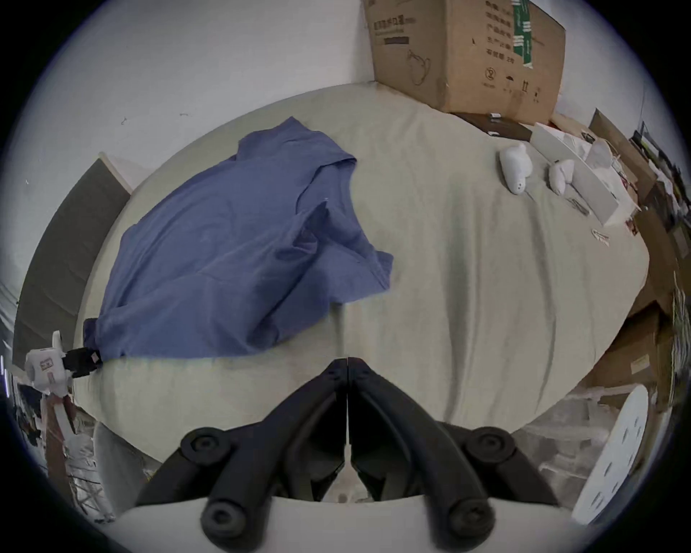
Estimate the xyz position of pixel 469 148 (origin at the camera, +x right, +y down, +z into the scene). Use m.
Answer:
(0.225, -0.233, 0.279)

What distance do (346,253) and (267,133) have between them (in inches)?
18.20

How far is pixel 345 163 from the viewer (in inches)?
11.03

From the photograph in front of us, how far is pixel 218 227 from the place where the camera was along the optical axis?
0.263 meters

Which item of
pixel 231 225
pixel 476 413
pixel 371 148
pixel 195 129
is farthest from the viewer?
pixel 195 129

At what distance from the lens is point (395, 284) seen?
18.2 centimetres

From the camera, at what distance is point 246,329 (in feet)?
0.579

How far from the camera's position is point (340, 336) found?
0.167 m

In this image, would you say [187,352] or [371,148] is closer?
[187,352]

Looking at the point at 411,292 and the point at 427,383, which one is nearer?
the point at 427,383

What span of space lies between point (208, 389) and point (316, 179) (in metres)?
0.294

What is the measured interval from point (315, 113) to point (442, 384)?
639 mm

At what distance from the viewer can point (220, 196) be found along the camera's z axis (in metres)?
0.308

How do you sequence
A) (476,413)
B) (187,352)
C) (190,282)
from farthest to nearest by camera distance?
(190,282)
(187,352)
(476,413)

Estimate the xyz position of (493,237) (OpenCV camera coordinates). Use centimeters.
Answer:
(16.9, -4.5, 19.0)

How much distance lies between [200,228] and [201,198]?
0.345 feet

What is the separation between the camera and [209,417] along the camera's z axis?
0.144 m

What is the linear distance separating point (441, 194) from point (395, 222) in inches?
3.20

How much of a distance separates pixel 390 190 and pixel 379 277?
0.125 m

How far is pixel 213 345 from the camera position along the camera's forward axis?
178 mm

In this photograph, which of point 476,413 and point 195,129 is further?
point 195,129

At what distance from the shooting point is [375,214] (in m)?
0.223

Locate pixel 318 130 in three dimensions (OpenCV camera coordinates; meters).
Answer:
(-0.059, -0.322, 0.373)
